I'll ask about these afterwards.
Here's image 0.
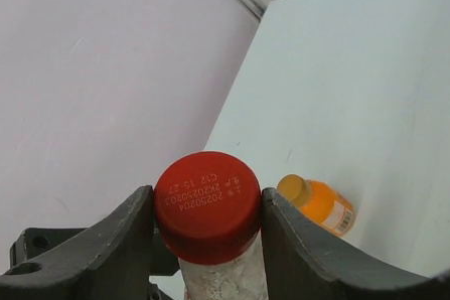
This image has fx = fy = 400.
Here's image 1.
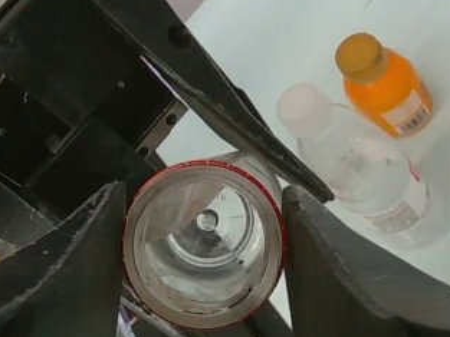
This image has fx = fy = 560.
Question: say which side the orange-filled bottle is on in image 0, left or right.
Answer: right

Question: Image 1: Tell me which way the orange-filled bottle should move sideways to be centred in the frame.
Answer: left

